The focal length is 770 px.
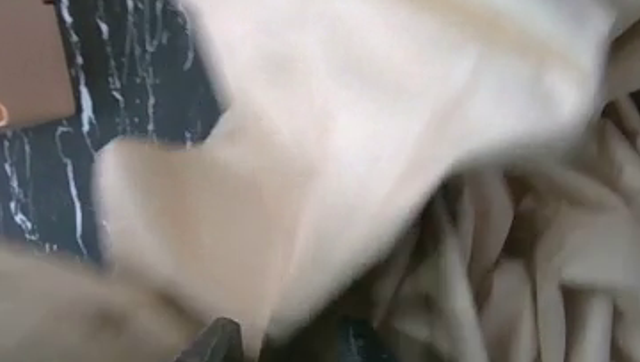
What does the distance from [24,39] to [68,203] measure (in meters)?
0.11

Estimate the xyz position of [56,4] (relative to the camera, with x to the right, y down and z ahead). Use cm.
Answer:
(-15.2, -10.1, 45.3)

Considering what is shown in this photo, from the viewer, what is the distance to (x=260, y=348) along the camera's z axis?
5.17 inches

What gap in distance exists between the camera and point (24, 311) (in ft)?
0.36

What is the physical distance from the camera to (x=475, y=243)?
0.474 feet

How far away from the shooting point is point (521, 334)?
0.14 m

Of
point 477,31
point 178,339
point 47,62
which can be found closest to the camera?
point 477,31

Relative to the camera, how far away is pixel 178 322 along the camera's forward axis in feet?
0.42

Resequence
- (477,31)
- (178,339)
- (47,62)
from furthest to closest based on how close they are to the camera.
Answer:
(47,62)
(178,339)
(477,31)

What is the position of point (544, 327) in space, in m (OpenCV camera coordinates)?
(0.043, 0.028, 0.145)

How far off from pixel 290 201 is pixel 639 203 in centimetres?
7.5

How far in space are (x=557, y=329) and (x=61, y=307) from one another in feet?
0.29

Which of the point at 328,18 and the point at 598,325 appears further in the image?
the point at 598,325

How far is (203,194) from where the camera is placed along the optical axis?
0.14 m

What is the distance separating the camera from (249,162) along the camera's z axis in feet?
0.44

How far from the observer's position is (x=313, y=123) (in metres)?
0.12

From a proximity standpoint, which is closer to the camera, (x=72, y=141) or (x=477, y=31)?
(x=477, y=31)

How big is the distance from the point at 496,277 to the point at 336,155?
0.05 meters

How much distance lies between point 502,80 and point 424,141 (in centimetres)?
1.4

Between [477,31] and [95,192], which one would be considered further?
[95,192]

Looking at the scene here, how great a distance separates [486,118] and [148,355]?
0.209 ft

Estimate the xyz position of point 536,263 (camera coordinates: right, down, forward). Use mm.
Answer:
(42, 16, 148)

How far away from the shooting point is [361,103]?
0.12 m
